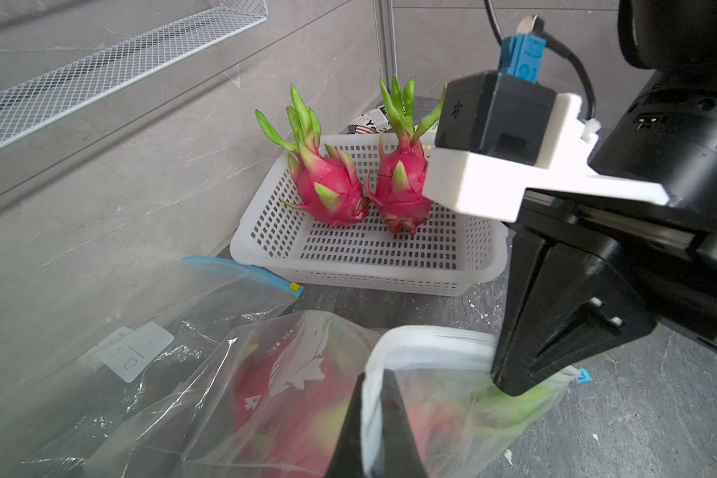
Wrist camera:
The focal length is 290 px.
the white basket at (249, 249) left/right from fingers	Left by 172 mm.
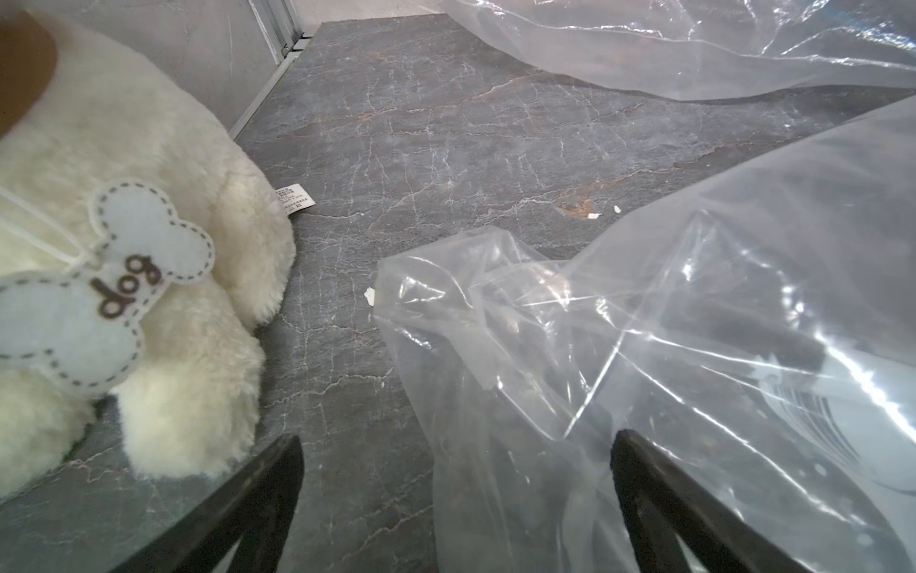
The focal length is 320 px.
the loose bag at (694, 323) left/right from fingers	Right by 107 mm.
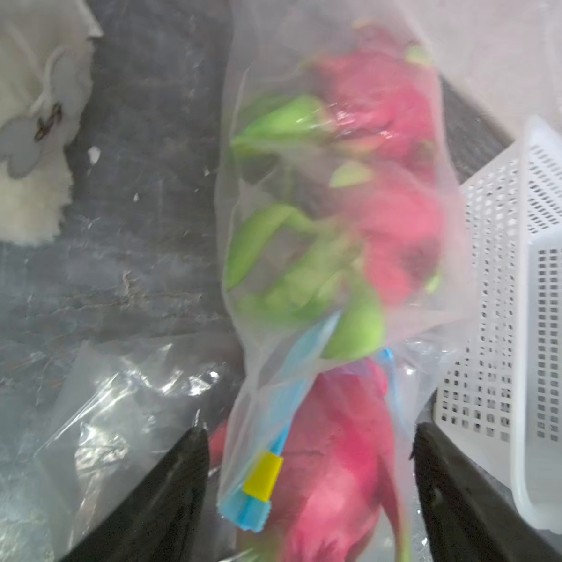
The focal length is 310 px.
the slider at (262, 474) left/right from fingers	Left by 17 mm.
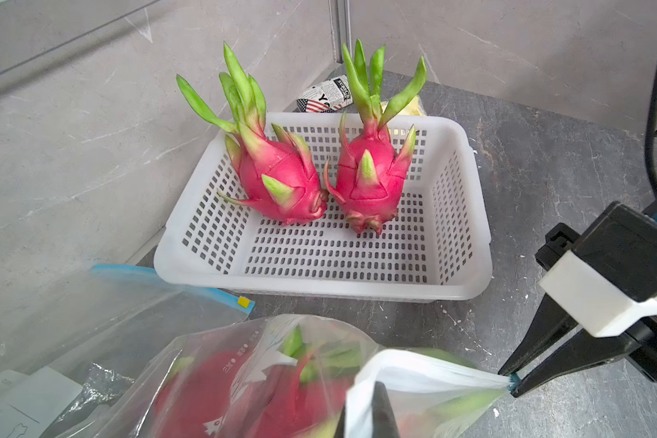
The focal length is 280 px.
the white basket at (312, 287) left/right from fingers	Left by 51 mm.
